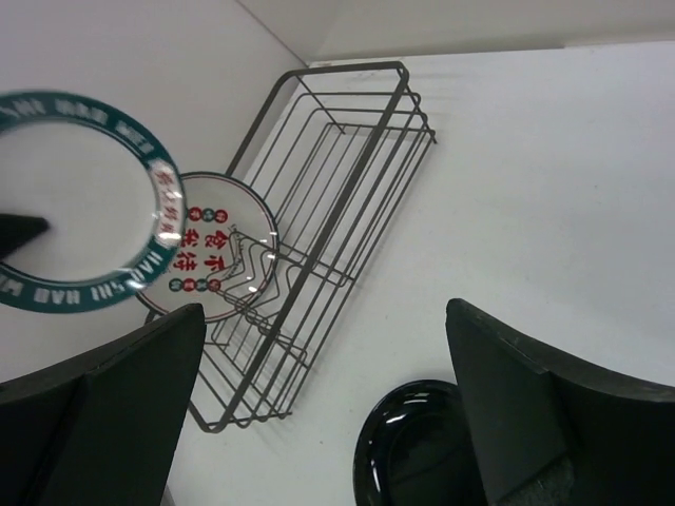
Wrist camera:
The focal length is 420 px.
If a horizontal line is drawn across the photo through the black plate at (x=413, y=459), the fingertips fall above it.
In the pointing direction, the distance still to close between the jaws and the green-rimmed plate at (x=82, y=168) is 21.8 cm.
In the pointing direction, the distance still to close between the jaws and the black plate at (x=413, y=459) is 1.2 cm.
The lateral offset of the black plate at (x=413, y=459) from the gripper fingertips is 6.9 cm right.
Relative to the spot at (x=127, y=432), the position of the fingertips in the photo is higher.
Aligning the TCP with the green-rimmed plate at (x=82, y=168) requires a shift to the left.
